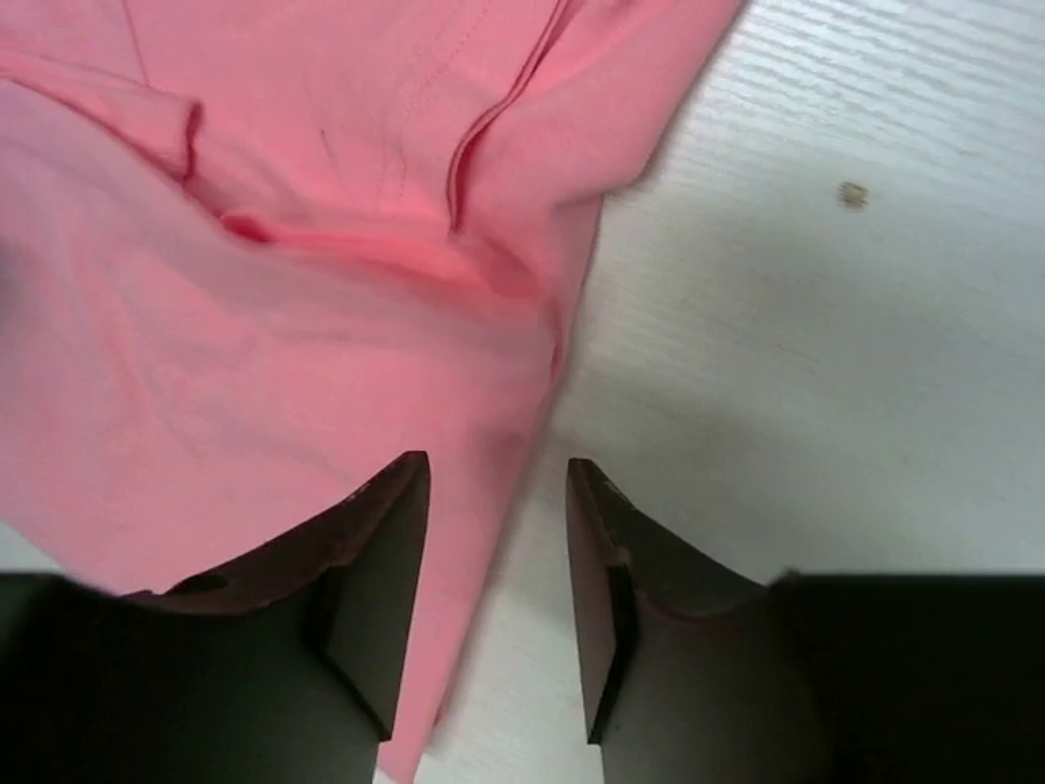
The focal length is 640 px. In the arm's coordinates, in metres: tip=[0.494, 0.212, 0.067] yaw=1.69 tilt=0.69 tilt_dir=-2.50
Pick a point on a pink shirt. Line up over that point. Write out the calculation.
Pink shirt: at (278, 327)
Going straight down, the gripper lands at: (564, 413)
Error right in the image ≈ -0.101 m
Error up in the image ≈ 0.019 m
Image right, in the arm's axes = (cos(yaw), sin(yaw)) = (cos(1.69), sin(1.69)) = (-0.119, 0.993)
Image up, in the arm's axes = (-sin(yaw), cos(yaw)) = (-0.993, -0.119)
Move = error right * image right + error up * image up = -0.101 * (-0.119, 0.993) + 0.019 * (-0.993, -0.119) = (-0.007, -0.103) m
Goal = tip + move = (0.494, 0.212) + (-0.007, -0.103) = (0.487, 0.109) m
Distance to move = sqrt((-0.007)^2 + (-0.103)^2) = 0.103 m
Lined up to begin with (within 0.02 m)? 0.103 >= 0.02, so no
